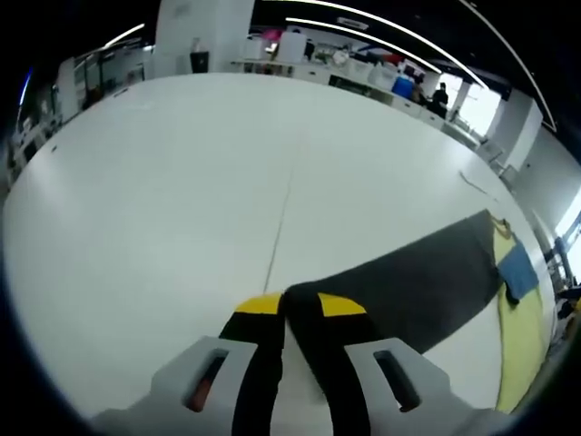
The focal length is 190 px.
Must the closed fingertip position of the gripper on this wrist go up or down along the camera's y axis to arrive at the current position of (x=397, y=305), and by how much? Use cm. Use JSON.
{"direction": "down", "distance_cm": 2.2}

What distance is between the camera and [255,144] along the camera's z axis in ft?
0.814

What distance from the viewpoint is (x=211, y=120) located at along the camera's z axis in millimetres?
291

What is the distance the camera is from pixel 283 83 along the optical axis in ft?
2.078

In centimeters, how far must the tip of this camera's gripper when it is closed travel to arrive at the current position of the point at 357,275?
5.0

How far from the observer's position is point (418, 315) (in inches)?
4.64

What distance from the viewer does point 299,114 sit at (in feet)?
1.199

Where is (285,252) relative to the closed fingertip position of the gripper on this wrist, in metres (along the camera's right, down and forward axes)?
(-0.007, -0.019, 0.022)

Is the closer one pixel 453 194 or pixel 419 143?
pixel 453 194

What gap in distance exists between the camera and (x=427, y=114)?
176.6 centimetres

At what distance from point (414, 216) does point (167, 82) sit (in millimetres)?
1071

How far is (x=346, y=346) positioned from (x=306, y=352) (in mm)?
48

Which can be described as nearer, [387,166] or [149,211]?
[149,211]

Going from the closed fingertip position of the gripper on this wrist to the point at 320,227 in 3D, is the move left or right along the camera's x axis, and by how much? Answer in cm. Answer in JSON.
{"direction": "right", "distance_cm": 2.2}

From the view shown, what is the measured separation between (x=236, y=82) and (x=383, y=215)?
2.245ft

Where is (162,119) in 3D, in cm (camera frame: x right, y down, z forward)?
(-27.4, -18.8, 28.4)

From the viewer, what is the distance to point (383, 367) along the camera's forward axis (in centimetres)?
5.0

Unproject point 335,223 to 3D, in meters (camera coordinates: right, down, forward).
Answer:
(0.034, 0.010, 0.176)

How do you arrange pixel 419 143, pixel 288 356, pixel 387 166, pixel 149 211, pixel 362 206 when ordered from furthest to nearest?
pixel 419 143
pixel 387 166
pixel 362 206
pixel 149 211
pixel 288 356

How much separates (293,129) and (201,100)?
0.281 metres

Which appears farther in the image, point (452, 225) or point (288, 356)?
point (452, 225)

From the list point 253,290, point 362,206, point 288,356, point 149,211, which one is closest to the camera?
point 288,356

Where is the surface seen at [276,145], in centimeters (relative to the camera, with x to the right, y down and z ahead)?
(-3.1, -9.3, 25.6)

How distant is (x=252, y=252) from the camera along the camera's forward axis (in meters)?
0.141

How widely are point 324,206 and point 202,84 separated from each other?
2.184 ft

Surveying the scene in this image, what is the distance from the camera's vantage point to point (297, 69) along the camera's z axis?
5.575 feet

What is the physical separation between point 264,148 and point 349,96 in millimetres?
618
